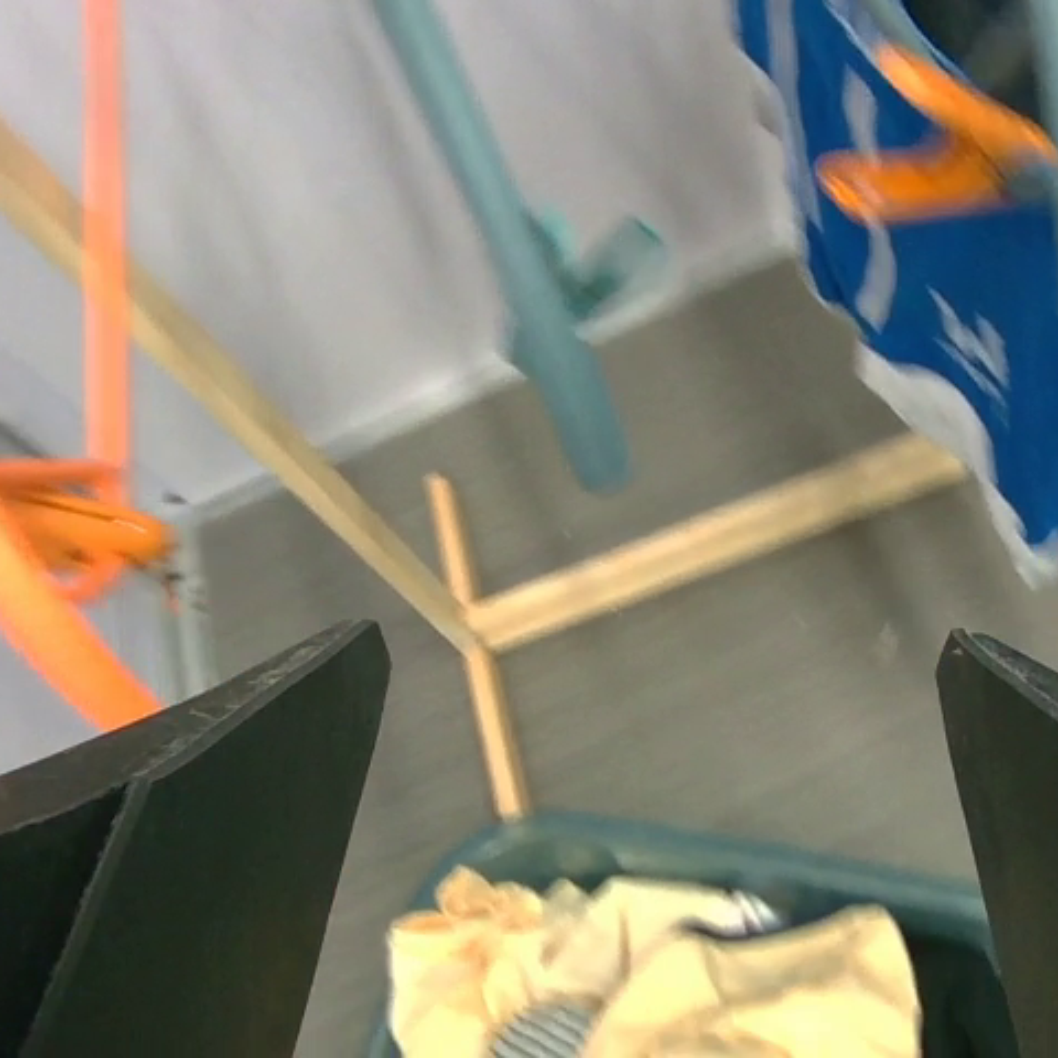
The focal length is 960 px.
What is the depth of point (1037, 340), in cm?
29.7
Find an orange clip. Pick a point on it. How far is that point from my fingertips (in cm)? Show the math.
Where the fingertips would meet: at (655, 649), depth ≈ 14.9 cm
Orange clip: at (929, 181), depth ≈ 22.6 cm
Ahead = object depth - fingertip depth = 22.6 - 14.9 = 7.7 cm
Right of the fingertips ≈ 6.4 cm
Down from the fingertips ≈ -10.2 cm
Total distance = √(ahead² + right² + down²) = √(7.7² + 6.4² + (-10.2)²) = 14.3 cm
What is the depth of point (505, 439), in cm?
72.6
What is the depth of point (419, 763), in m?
0.613
